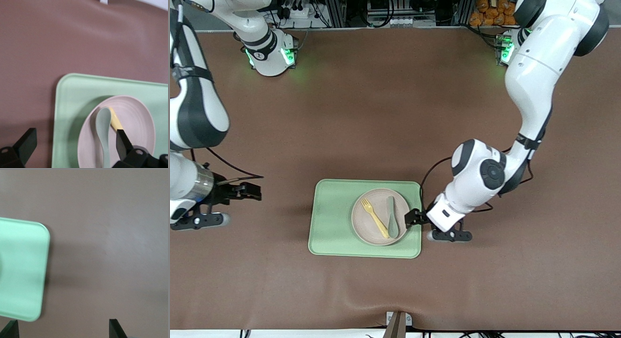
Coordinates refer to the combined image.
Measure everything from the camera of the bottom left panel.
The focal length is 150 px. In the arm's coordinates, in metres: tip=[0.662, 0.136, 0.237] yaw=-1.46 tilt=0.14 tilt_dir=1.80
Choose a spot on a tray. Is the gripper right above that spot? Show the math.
Tray: at (18, 277)
Where the gripper would land: (82, 277)
Offset right in the picture ≈ -0.174 m
Offset up in the picture ≈ -0.005 m
Picture right, in the arm's axes = (cos(yaw), sin(yaw)) = (cos(-1.46), sin(-1.46)) = (0.111, -0.994)
Picture up, in the arm's axes = (-sin(yaw), cos(yaw)) = (0.994, 0.111)
Move = offset right × picture right + offset up × picture up = -0.174 × (0.111, -0.994) + (-0.005) × (0.994, 0.111) = (-0.024, 0.172) m
Goal = tip + move = (0.662, 0.136) + (-0.024, 0.172) = (0.638, 0.308) m
Length of the move = √((-0.024)² + 0.172²) = 0.174 m
Lined up (within 0.02 m)? 0.174 ≥ 0.02, so no
